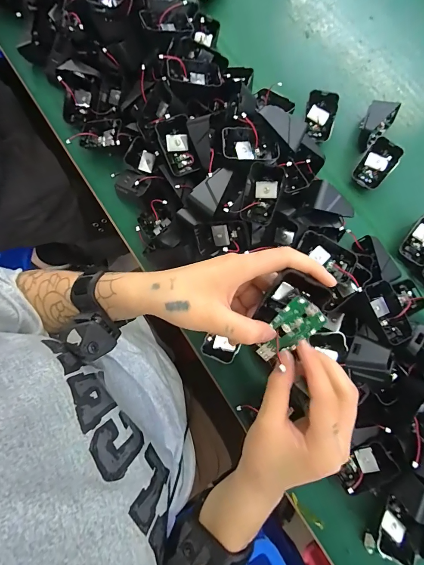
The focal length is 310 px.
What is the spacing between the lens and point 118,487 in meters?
0.25

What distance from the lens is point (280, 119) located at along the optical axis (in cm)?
36.3

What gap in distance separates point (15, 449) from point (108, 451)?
0.08 m

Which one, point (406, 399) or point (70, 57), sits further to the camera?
point (70, 57)

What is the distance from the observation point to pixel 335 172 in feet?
1.53

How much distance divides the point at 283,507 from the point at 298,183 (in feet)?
3.70

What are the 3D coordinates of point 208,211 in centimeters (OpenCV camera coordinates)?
(-0.4, -9.0, 37.4)

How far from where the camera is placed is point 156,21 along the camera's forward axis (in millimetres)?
426

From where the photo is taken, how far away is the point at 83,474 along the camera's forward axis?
0.23 m

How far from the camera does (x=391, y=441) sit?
38.0 centimetres

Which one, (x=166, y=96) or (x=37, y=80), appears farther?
(x=37, y=80)

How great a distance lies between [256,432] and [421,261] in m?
0.33

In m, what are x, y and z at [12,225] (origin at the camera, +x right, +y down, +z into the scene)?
(-0.348, -0.104, 0.550)

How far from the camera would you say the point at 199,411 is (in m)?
0.55

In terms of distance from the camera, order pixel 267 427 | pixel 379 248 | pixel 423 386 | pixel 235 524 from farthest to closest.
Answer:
pixel 379 248
pixel 423 386
pixel 235 524
pixel 267 427

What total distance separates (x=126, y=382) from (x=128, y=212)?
0.23 m

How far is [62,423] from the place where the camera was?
240mm

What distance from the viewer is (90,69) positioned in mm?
446

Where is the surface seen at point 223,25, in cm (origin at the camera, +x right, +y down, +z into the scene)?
(4.1, -87.0, 98.2)

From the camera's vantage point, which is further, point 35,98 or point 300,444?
point 35,98

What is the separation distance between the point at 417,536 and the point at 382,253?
32.0cm

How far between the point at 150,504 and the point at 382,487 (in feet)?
0.90

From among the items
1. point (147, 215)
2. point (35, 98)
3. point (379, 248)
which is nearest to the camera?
point (379, 248)
